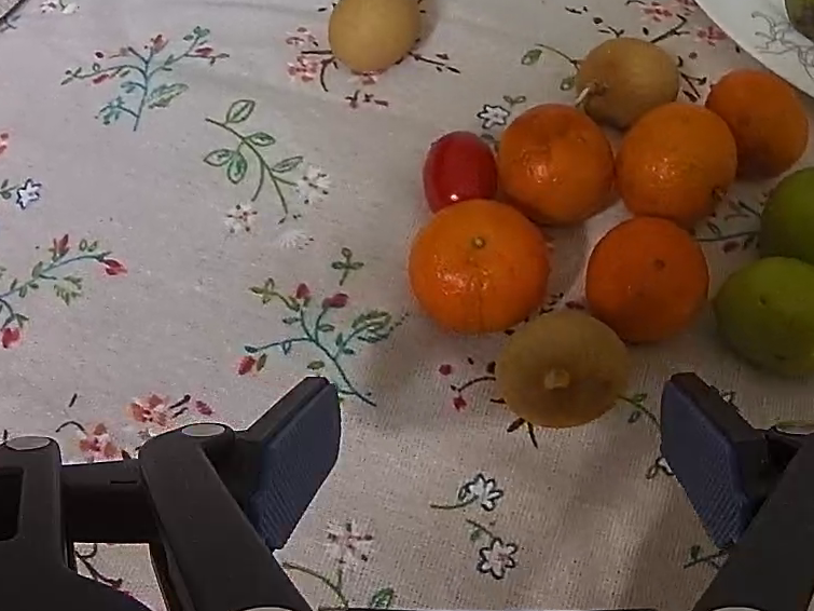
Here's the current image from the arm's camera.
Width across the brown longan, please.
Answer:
~2.8 centimetres
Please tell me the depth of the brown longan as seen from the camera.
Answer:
~16.8 centimetres
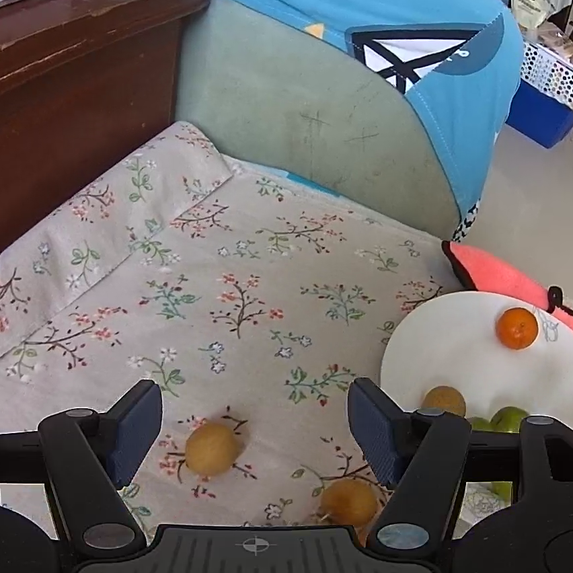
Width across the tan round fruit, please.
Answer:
~2.7 centimetres
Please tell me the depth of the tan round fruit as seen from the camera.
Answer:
~24.9 centimetres
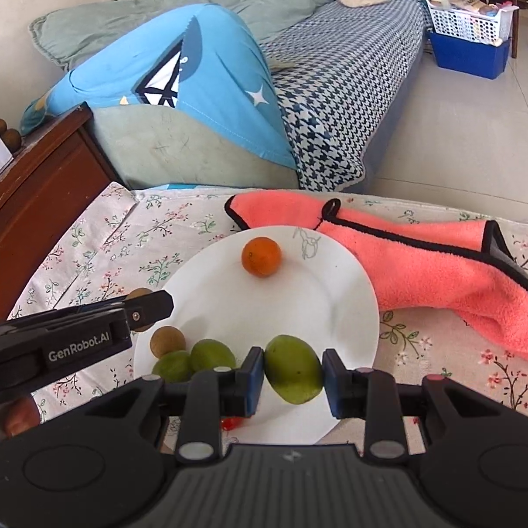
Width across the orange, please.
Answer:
~3.4 centimetres
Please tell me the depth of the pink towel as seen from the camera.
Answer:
~18.9 centimetres
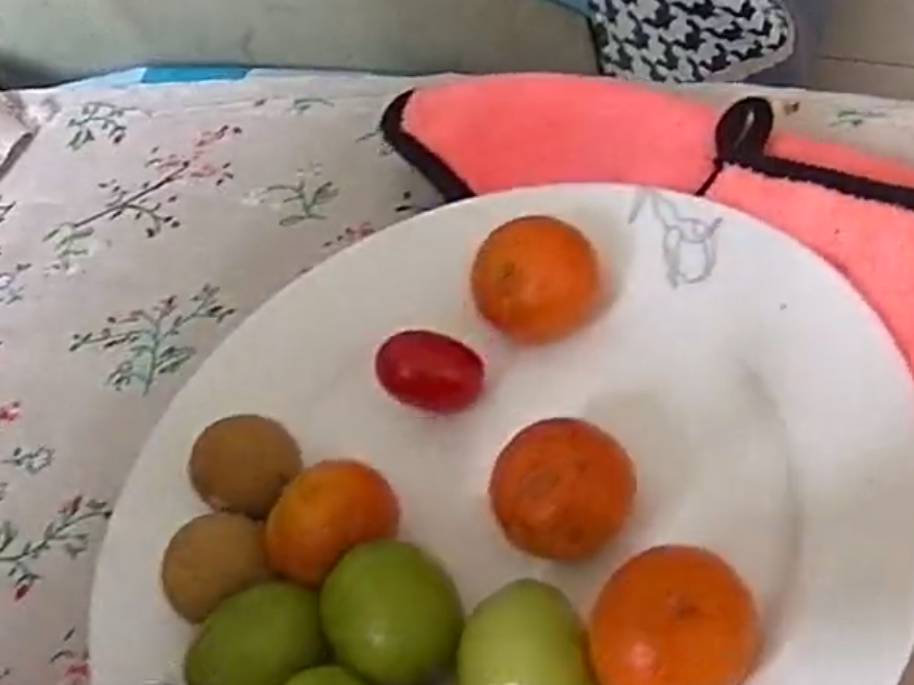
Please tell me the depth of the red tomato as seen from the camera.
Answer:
~29.0 centimetres
